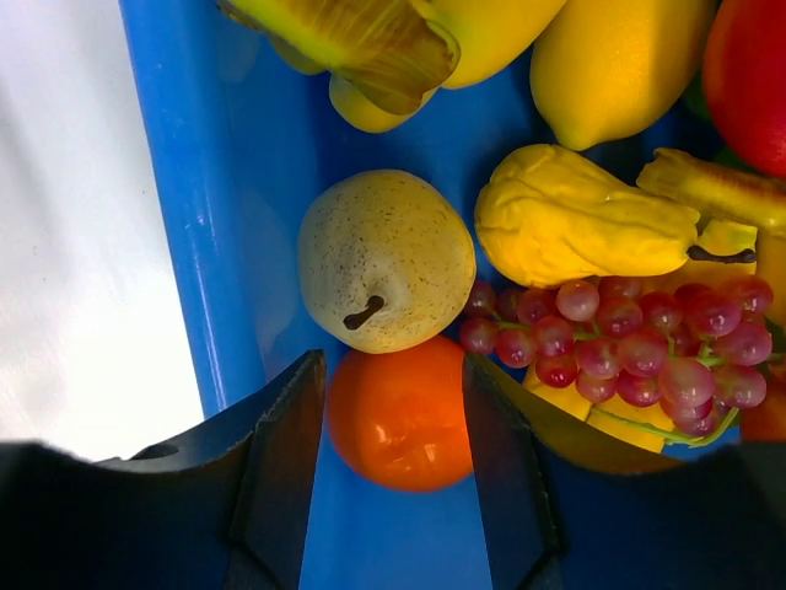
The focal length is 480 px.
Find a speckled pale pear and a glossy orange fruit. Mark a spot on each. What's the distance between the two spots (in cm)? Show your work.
Speckled pale pear: at (383, 236), depth ~ 16.1 cm
Glossy orange fruit: at (397, 427), depth ~ 21.2 cm
Offset in the image plane ~ 7.7 cm
Depth offset = 21.2 - 16.1 = 5.1 cm
Straight-line distance = sqrt(offset in the image plane**2 + depth offset**2) = sqrt(7.7**2 + 5.1**2) = 9.2 cm
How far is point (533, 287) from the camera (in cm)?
22.1
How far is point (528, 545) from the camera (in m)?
0.078
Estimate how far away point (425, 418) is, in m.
0.213
